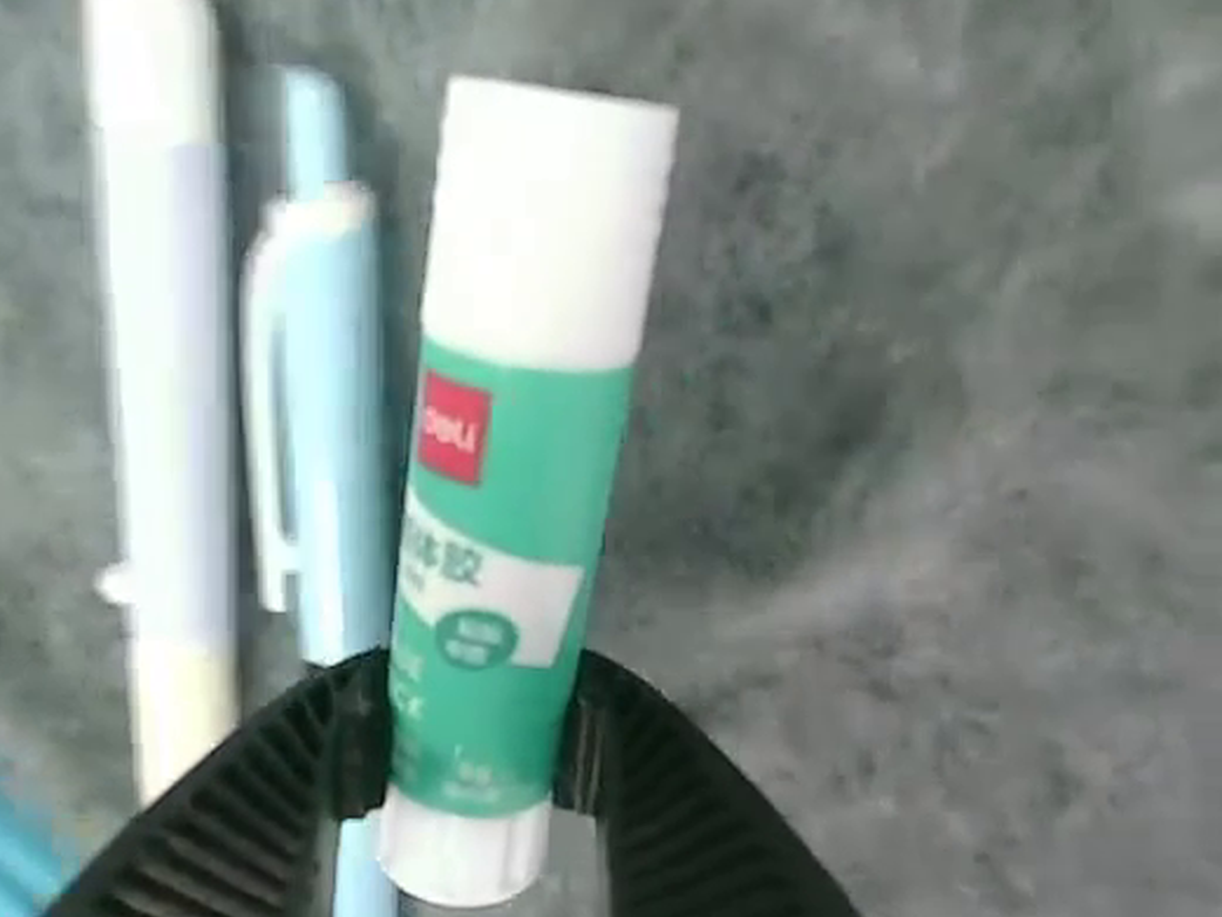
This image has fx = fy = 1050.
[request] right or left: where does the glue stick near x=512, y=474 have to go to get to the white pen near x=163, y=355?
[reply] left
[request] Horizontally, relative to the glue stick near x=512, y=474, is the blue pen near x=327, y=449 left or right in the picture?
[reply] left
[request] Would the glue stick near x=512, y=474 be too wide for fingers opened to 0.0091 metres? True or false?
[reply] true
